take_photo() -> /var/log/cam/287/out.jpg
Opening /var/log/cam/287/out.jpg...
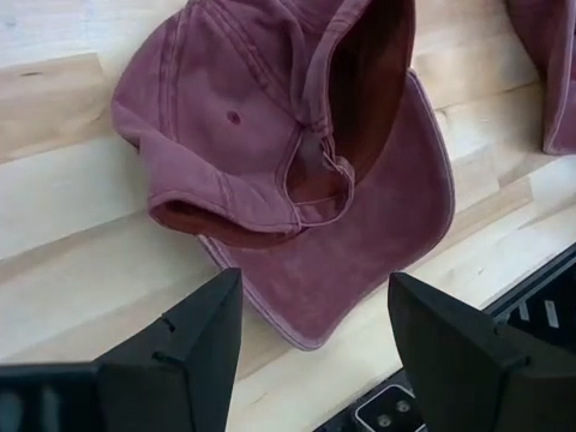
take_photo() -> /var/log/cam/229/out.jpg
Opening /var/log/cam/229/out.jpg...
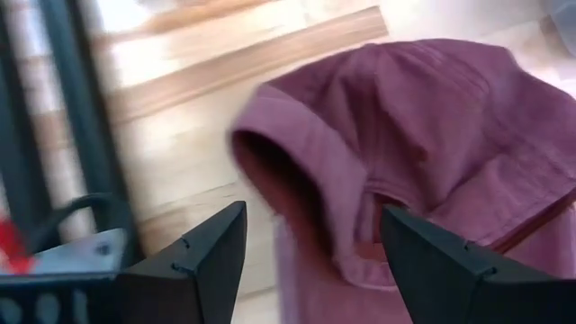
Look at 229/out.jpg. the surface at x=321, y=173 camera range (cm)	11.8
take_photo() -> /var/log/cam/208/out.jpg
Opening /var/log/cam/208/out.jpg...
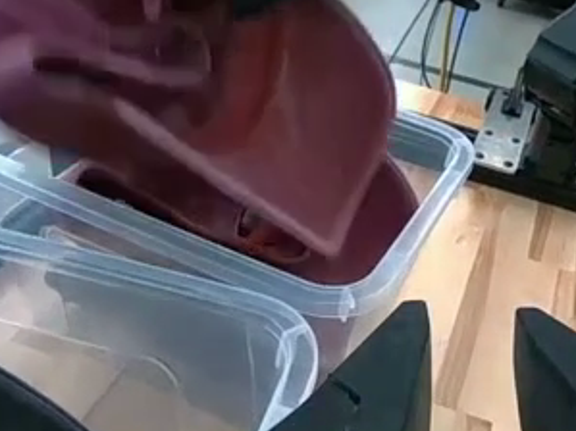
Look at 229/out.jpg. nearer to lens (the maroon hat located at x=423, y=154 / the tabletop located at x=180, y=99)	maroon hat
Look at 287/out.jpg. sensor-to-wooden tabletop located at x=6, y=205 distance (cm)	19.1
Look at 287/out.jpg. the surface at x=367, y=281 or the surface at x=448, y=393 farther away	surface at x=367, y=281
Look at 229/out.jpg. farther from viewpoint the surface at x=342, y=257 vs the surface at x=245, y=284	surface at x=245, y=284
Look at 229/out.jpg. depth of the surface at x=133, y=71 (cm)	20.9
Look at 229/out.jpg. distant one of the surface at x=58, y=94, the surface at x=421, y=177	surface at x=58, y=94
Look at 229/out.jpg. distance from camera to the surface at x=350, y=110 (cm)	17.1
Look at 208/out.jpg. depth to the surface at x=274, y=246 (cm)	35.4
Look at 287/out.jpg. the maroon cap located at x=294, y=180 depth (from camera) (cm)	26.2
